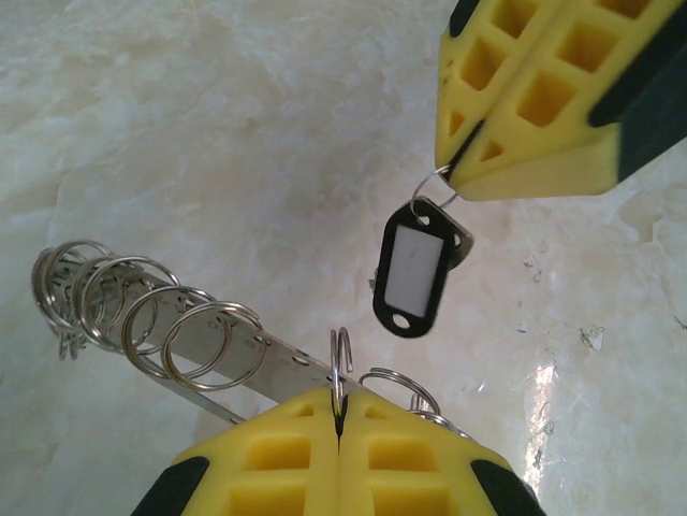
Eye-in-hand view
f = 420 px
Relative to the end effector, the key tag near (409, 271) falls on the right.
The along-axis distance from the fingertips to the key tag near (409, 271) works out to 4.7 centimeters.
